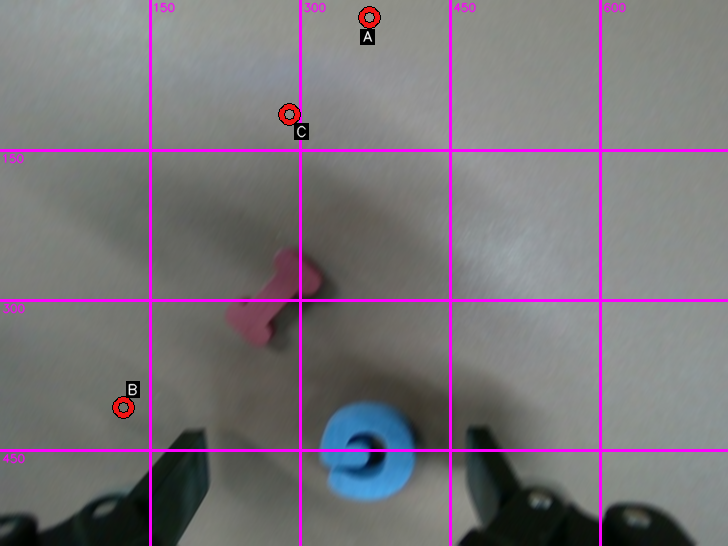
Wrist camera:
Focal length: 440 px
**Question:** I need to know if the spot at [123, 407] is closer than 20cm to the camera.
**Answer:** yes

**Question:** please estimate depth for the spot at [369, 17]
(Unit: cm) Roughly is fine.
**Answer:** 13

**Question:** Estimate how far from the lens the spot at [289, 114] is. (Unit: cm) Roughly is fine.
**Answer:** 14

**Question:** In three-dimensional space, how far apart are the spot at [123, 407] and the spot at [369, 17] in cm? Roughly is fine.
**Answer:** 15

